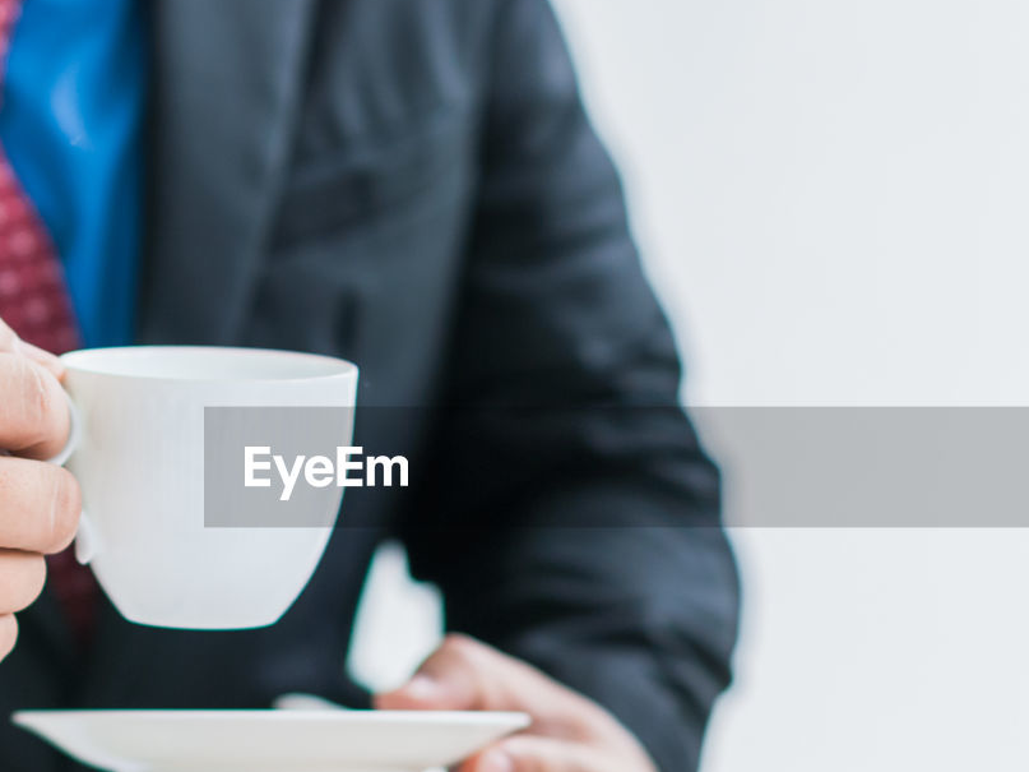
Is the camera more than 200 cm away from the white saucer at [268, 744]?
No

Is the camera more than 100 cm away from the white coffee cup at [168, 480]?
No

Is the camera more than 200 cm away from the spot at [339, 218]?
No

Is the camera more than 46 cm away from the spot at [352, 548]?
Yes

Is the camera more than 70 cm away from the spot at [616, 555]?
Yes

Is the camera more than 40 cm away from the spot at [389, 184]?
Yes

